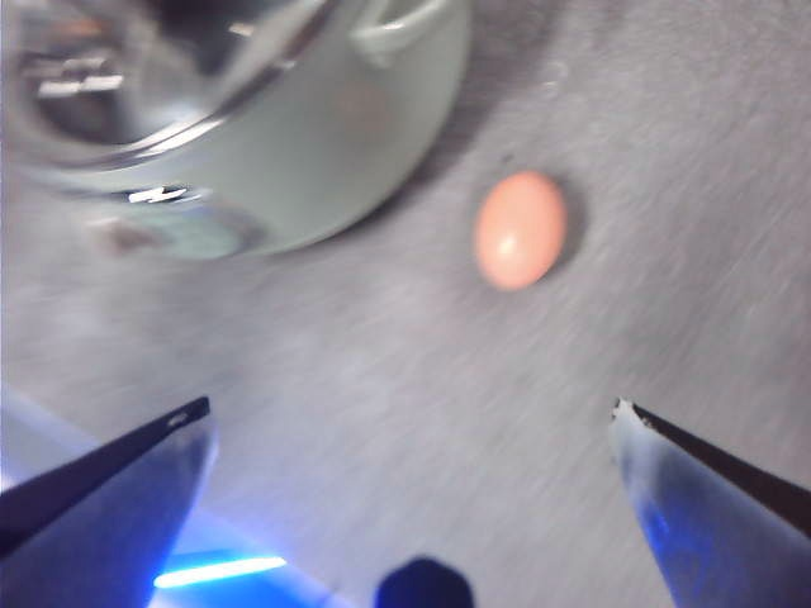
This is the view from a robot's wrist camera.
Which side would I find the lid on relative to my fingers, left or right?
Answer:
left
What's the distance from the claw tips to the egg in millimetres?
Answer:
160
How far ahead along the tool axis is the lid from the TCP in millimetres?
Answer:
266
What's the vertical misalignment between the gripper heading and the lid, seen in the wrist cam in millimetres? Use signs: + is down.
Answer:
-74
